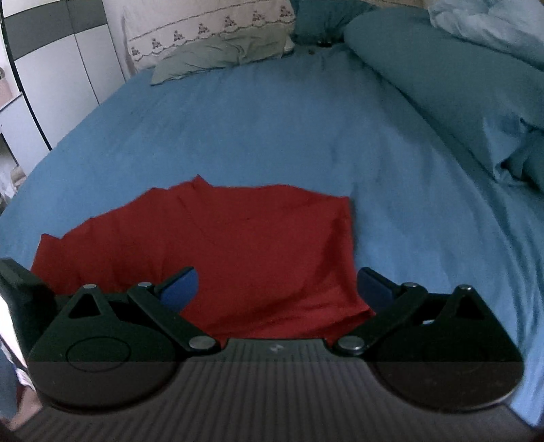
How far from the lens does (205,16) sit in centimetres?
102.4

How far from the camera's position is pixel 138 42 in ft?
3.551

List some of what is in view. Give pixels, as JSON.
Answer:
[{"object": "light blue duvet", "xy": [492, 30]}]

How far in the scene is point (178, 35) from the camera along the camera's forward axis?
108.4 centimetres

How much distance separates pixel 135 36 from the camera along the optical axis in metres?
1.053

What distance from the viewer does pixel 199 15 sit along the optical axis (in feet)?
3.338

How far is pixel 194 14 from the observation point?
1.013 meters

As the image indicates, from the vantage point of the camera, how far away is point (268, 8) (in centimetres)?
101.0

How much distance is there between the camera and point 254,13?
102.8cm
